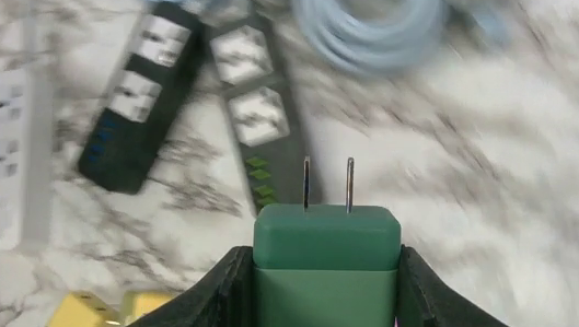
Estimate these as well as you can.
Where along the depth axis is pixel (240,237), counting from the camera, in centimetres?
39.2 centimetres

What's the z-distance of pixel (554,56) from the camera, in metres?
0.348 metres

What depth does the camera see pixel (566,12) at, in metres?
0.353 metres

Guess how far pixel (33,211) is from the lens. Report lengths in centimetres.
43.2 centimetres

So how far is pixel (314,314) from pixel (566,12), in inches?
13.5 inches

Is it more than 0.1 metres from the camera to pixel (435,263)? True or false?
True

